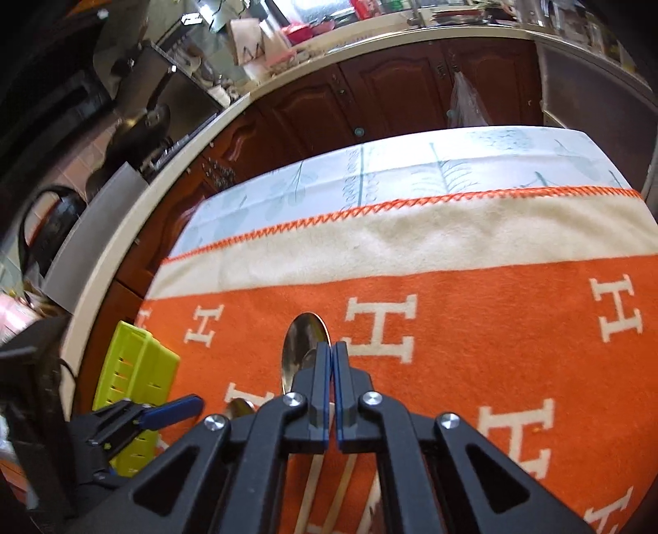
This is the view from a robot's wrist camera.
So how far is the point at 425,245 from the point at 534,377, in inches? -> 4.1 inches.
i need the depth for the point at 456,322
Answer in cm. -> 12.0 centimetres.
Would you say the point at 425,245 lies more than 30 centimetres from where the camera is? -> No.
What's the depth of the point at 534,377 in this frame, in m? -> 0.086 metres.
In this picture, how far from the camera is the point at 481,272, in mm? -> 128 millimetres.
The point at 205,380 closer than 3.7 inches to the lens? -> No.
